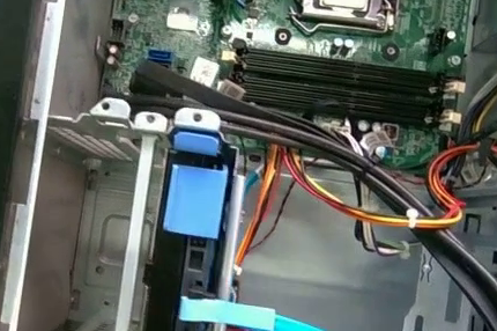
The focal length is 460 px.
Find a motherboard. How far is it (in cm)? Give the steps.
Location: (297, 19)
Opposite edges: (115, 7), (466, 51)
Span in pixels = sqrt((466 - 115)^2 + (51 - 7)^2) = 354 px
Real span: about 24.5 cm
Depth = focal length * real span / span in pixels = 460 * 24.5 / 354 = 31.8 cm
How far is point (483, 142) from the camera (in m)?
0.268
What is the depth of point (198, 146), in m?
0.172
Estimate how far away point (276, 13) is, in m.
0.316
